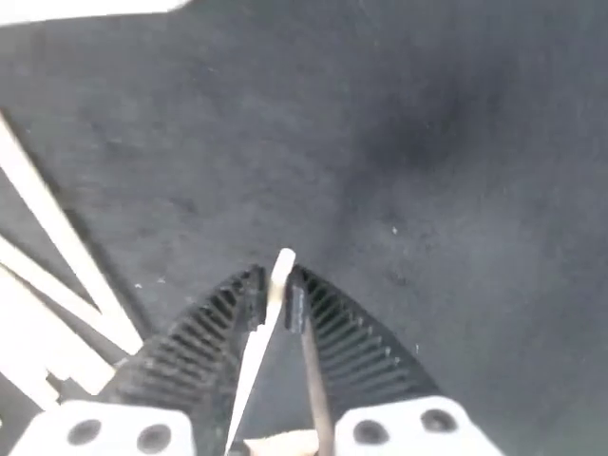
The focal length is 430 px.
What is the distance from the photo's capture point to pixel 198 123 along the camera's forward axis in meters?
0.148

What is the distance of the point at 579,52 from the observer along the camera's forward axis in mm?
131

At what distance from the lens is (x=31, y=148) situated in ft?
0.513

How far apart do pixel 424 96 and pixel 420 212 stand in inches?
1.62

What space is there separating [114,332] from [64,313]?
0.023 m

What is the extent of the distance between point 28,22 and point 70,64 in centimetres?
1.7

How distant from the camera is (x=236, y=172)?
0.509 ft

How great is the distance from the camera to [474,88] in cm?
13.8

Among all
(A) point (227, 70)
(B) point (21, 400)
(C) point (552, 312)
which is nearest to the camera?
(A) point (227, 70)

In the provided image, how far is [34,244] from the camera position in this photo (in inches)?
6.83

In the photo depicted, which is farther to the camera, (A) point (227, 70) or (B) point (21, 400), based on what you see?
(B) point (21, 400)

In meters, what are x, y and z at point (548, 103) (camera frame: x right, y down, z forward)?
(0.080, -0.038, 0.138)

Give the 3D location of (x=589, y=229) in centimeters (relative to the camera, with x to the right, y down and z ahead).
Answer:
(10.5, 0.3, 15.6)

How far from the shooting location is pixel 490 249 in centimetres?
16.2

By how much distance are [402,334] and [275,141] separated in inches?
3.84

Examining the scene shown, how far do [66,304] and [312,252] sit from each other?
0.353 ft

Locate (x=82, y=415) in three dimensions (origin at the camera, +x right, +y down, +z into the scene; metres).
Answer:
(-0.038, 0.034, 0.077)

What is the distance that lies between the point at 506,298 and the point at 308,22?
0.127 metres

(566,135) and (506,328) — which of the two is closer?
(566,135)

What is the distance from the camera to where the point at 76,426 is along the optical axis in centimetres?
7.5

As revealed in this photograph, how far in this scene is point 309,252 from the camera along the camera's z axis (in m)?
0.167

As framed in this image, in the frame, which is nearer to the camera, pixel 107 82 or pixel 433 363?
pixel 107 82

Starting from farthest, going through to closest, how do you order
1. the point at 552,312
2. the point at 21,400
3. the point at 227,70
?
the point at 21,400
the point at 552,312
the point at 227,70
